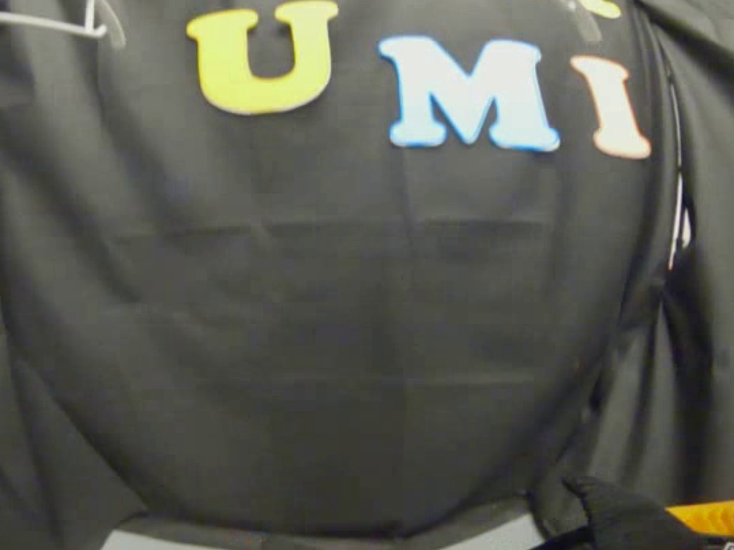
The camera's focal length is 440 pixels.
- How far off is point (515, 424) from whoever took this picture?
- 41.1 in or so.
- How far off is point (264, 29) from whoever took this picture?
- 30.3 in or so.
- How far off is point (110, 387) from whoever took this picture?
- 32.4 in or so.
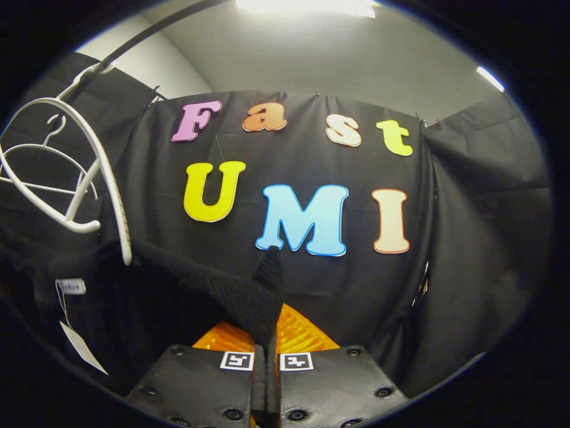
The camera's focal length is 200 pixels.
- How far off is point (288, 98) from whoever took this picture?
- 33.8 in or so.
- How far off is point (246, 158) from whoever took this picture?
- 31.4 in or so.
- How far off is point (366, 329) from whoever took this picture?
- 22.9 in or so.
